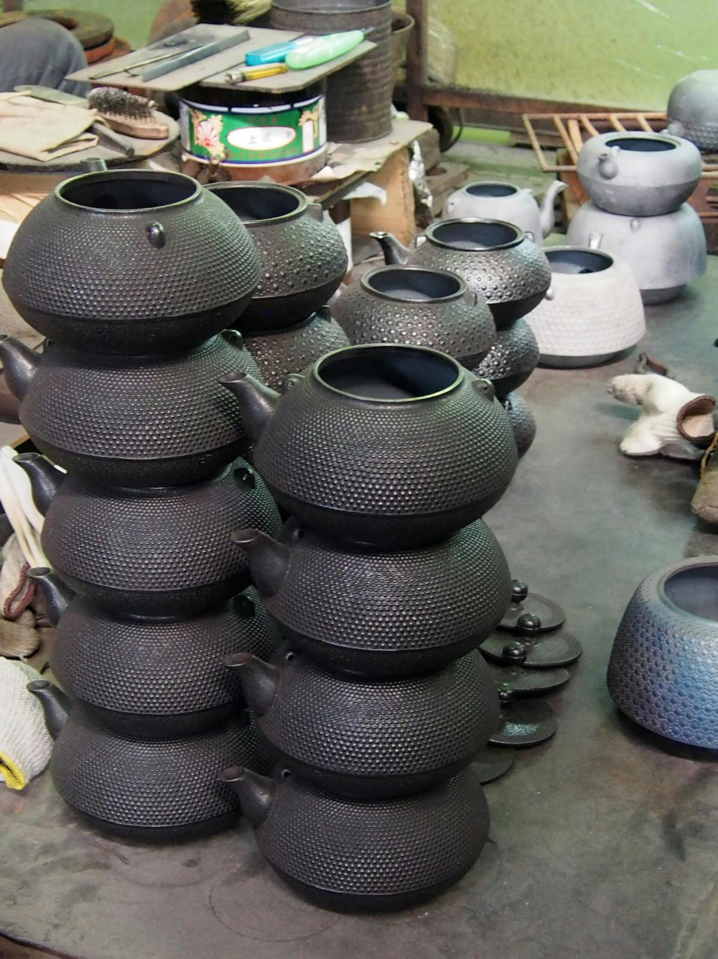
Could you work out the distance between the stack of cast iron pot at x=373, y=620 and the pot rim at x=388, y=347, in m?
0.209 m
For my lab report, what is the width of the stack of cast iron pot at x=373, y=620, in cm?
19.0 cm
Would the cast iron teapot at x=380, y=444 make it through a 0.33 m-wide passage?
yes
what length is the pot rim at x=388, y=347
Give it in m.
0.109 m
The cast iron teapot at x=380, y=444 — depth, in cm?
119.2 cm
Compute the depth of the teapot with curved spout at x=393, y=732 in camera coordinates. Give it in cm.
125.3 cm
